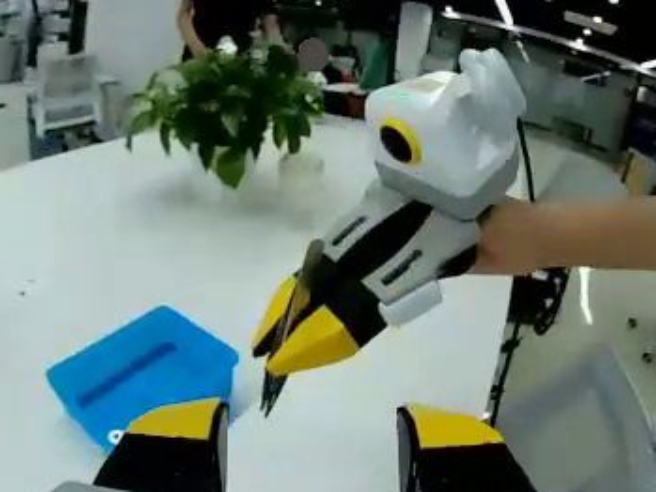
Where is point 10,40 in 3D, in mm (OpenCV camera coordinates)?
(-2386, -1482, 1951)

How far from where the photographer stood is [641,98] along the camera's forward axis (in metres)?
4.06

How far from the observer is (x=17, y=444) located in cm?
26.3

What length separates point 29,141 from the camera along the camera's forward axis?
1963 millimetres

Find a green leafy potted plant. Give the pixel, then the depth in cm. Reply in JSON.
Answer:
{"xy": [230, 109], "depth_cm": 62.1}

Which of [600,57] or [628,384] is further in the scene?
[600,57]

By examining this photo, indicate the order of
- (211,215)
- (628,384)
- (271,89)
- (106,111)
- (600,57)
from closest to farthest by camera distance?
(628,384) → (271,89) → (211,215) → (106,111) → (600,57)

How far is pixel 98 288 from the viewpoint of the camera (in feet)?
1.64

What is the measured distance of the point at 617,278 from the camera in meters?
2.44

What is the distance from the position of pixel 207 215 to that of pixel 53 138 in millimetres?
2242

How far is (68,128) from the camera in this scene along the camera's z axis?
7.086 feet

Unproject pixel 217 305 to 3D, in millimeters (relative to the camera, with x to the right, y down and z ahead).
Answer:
(-150, 82, 523)

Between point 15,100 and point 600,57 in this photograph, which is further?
point 600,57

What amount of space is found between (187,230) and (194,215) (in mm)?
61

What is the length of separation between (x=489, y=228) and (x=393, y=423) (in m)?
0.27

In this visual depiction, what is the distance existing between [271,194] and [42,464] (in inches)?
27.88

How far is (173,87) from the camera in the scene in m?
0.67

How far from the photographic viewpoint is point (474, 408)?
16.58 inches
